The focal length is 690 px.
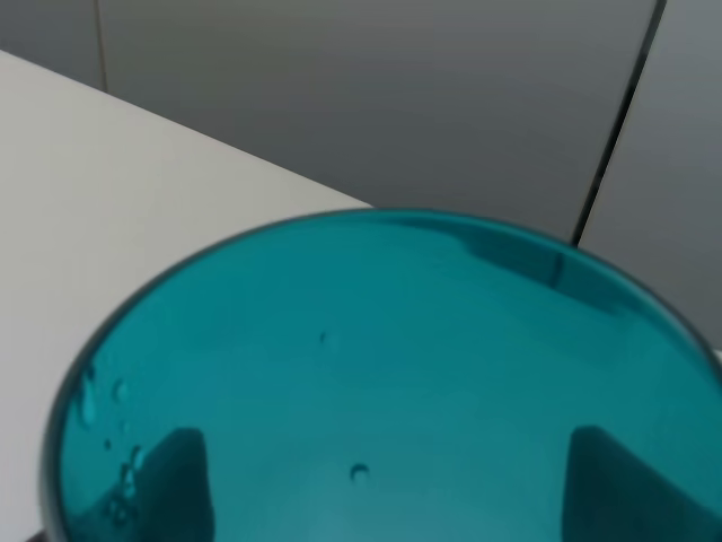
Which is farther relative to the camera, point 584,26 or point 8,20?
point 8,20

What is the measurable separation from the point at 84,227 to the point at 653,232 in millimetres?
322

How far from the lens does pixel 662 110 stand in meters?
0.381

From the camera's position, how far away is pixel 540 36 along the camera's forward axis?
1.284 feet

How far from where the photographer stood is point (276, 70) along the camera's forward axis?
0.467 m

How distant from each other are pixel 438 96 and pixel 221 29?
6.07 inches

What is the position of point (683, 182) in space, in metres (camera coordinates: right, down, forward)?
(0.183, -0.052, 0.398)

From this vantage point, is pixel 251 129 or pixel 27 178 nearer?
pixel 27 178

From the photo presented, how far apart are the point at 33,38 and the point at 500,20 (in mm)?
361

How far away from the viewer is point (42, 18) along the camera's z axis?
0.518 m

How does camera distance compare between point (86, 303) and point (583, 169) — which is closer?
point (86, 303)

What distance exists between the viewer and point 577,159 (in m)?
0.421

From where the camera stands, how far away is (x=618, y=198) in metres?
0.421

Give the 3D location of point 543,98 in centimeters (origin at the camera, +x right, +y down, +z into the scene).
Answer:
(10.6, -10.3, 41.0)

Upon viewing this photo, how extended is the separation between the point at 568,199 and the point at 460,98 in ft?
0.307

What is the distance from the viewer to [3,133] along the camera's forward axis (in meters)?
0.354

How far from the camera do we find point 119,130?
373 millimetres
